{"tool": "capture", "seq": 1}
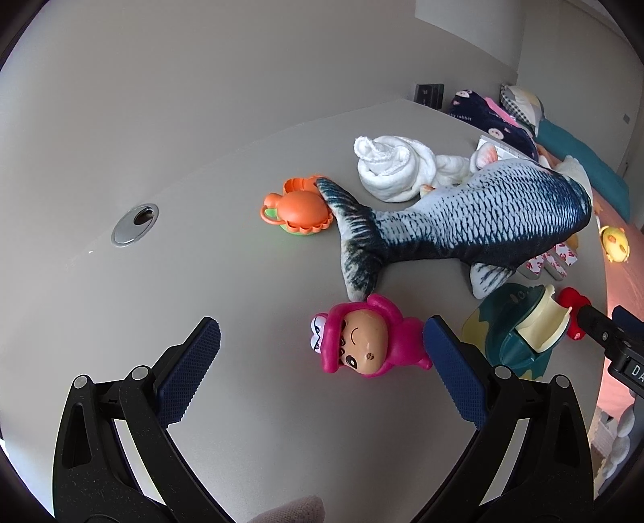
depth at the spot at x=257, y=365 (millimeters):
131
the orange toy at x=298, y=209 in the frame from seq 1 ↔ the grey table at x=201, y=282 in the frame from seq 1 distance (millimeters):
89
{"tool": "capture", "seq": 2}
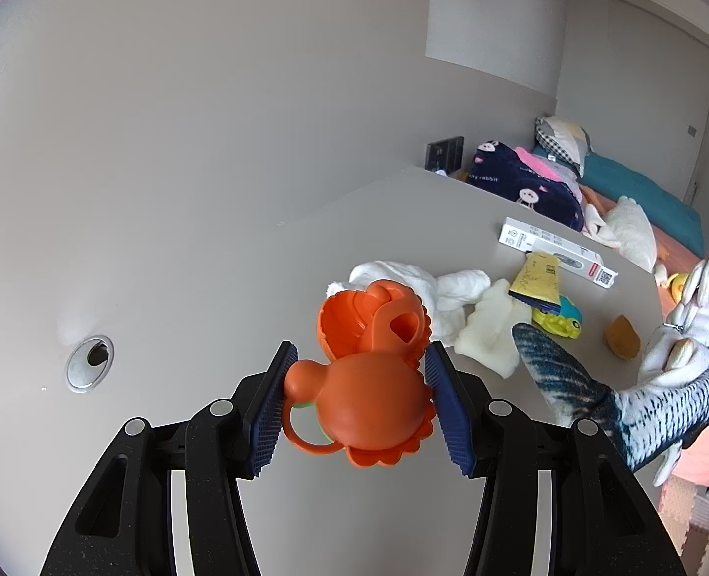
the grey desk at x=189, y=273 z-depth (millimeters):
290
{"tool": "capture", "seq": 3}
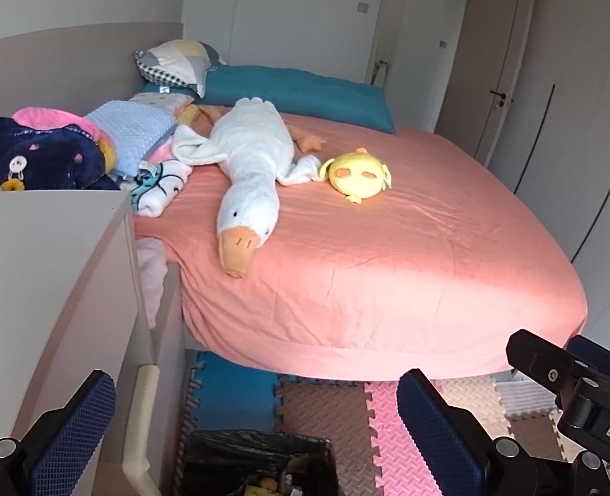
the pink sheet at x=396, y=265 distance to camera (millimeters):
850
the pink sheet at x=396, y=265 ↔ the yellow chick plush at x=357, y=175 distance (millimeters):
329
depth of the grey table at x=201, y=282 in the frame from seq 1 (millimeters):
166
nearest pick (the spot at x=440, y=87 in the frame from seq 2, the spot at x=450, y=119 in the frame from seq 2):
spot at x=440, y=87 in the frame from seq 2
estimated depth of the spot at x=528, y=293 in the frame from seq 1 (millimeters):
156
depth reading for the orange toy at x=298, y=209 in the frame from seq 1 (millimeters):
174
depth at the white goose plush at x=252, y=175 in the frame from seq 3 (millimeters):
847
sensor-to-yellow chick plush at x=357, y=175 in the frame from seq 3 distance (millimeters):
1038
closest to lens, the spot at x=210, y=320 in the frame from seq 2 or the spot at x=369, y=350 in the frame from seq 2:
spot at x=369, y=350 in the frame from seq 2
